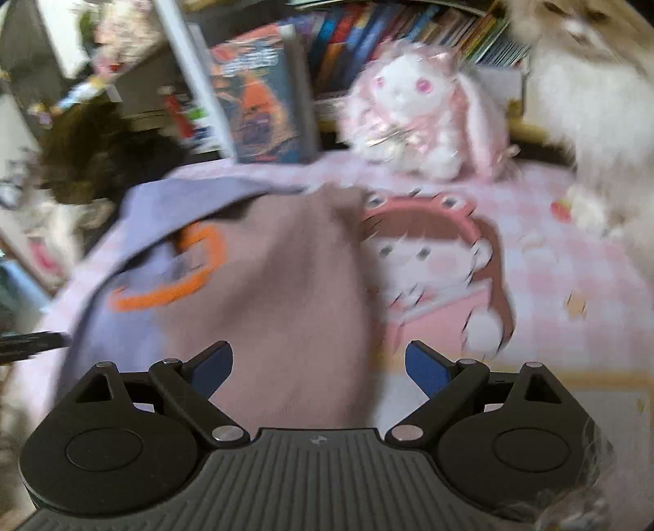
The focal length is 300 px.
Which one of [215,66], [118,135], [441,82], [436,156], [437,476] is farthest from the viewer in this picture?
[118,135]

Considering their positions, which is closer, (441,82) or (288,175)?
(441,82)

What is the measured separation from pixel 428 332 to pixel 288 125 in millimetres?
356

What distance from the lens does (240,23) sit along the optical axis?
468 mm

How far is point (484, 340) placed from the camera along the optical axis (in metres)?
0.201

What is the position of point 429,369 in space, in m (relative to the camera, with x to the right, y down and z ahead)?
(0.045, 0.038, 0.107)

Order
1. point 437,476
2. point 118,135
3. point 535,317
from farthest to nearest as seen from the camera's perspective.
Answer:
point 118,135 → point 535,317 → point 437,476

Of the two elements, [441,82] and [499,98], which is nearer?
[441,82]

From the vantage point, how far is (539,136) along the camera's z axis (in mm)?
307

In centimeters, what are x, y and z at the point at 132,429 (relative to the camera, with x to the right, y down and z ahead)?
(-3.9, 3.4, 5.0)

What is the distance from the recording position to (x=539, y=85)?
11.20 inches

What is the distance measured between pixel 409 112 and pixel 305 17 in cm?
27.7

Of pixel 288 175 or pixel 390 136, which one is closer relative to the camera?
pixel 390 136

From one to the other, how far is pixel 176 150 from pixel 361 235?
1.823 ft

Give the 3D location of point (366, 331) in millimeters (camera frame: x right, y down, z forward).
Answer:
(41, 46, 231)

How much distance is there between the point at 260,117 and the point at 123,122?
0.421m

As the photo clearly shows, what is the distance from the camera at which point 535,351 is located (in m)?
0.179

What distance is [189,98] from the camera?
0.646 meters

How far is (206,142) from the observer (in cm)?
60.5

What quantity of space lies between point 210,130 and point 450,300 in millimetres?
583

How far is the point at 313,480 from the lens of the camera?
0.141 feet

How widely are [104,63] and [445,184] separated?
2.547 ft

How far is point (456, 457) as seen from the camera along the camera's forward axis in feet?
0.148
